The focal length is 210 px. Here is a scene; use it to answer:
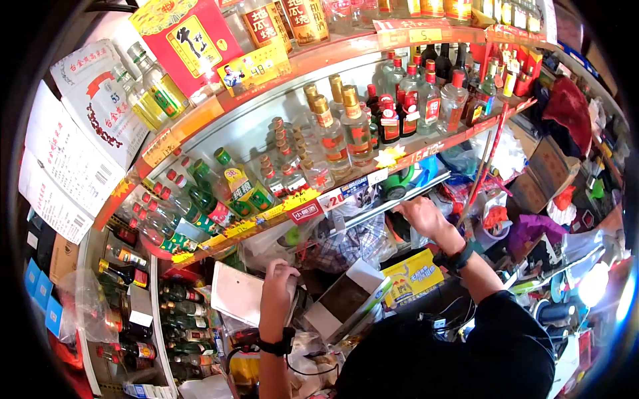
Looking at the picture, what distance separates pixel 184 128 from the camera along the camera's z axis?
270 mm

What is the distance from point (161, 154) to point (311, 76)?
1.719ft

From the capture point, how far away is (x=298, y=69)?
27.4 cm

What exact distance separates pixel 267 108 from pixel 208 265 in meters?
1.03

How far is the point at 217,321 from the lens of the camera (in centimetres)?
87.0

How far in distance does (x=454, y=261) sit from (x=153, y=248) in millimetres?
1282

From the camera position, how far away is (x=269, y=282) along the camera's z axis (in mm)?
412

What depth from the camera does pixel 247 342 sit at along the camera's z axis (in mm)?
788

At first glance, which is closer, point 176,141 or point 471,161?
point 176,141

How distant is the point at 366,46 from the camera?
268mm

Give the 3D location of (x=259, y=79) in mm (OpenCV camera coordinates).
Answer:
(-110, -198, 265)

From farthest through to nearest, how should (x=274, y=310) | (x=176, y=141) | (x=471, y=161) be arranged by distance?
(x=471, y=161) > (x=274, y=310) > (x=176, y=141)

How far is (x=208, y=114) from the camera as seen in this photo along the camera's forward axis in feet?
0.90

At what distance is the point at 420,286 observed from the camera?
120.3cm

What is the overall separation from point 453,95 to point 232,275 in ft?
3.46

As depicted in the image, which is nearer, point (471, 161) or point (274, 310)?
point (274, 310)

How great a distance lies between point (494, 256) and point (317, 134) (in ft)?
5.08

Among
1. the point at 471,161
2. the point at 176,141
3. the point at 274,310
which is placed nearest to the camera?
the point at 176,141

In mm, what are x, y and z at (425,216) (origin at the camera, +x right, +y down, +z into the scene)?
(212, 24, 417)

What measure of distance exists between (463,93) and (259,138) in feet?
2.43

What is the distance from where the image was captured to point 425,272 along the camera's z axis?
124.5 cm

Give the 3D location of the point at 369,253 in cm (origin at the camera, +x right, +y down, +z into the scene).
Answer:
(21.2, 24.9, 103.3)
